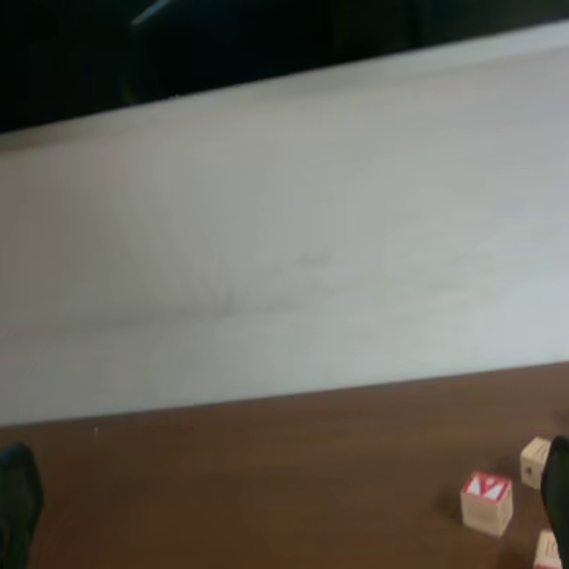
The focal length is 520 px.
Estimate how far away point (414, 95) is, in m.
0.564
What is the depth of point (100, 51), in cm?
63.2
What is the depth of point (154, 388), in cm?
68.6
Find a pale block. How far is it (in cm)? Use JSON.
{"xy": [527, 455], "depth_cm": 42.1}
